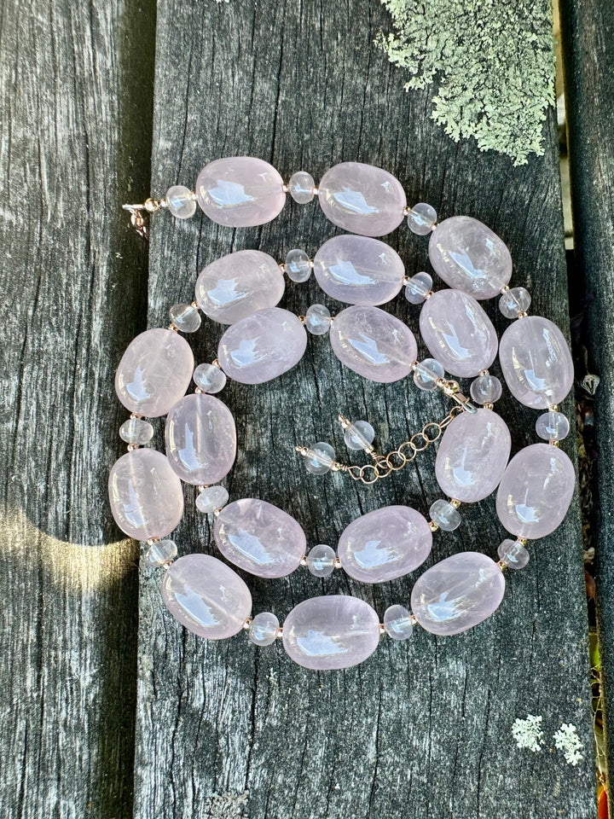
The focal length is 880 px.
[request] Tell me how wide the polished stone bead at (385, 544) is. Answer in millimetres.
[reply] 18
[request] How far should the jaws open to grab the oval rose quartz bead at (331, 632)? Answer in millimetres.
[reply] 18
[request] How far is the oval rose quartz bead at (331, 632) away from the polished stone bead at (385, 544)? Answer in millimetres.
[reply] 26
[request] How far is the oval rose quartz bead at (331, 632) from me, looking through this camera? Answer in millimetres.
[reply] 218
